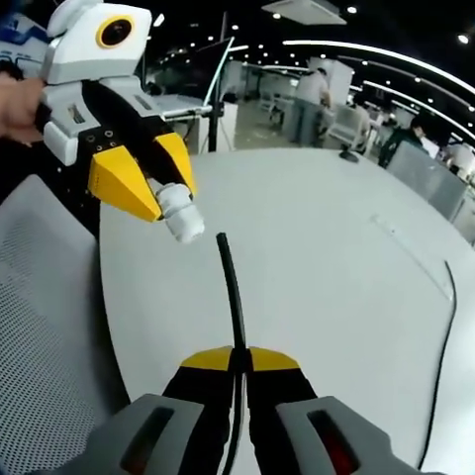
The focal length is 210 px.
What gripper opening do I need for the gland? Tell me briefly.
Answer: The gland: about 1.8 centimetres.
what is distance of the gland to the camera
Tell me briefly.
Answer: Looks like 10.8 centimetres.
